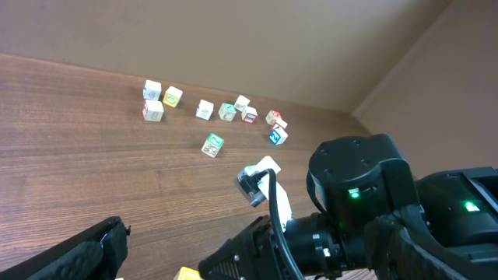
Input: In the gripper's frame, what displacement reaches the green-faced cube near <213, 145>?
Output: 6.9 cm left, 15.0 cm down and 36.1 cm forward
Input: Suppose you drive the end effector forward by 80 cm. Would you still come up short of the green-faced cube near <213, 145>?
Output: no
